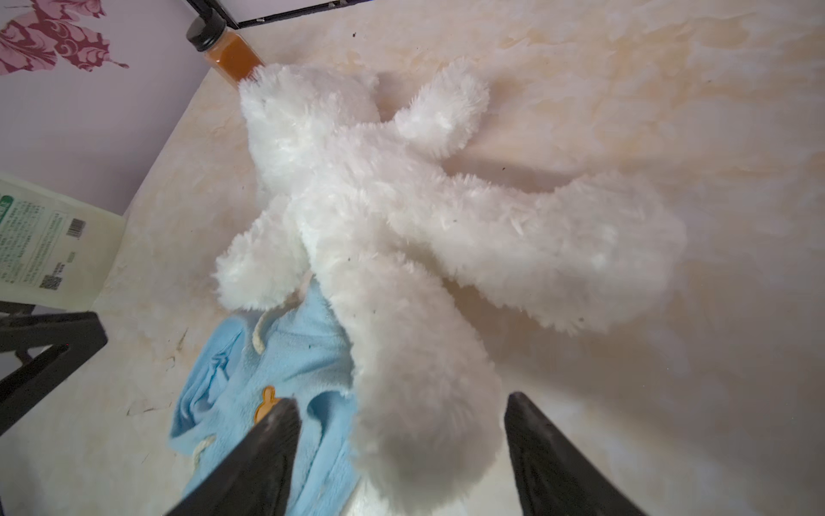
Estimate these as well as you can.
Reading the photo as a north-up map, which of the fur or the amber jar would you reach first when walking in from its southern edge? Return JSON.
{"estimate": "the fur"}
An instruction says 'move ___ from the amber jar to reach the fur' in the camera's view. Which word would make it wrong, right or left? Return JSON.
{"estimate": "left"}
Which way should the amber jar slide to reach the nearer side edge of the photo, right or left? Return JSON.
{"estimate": "left"}
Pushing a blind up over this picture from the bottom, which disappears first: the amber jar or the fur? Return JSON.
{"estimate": "the fur"}
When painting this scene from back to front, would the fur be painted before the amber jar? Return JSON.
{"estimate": "no"}
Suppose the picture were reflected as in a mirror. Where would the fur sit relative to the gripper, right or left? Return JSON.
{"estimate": "left"}
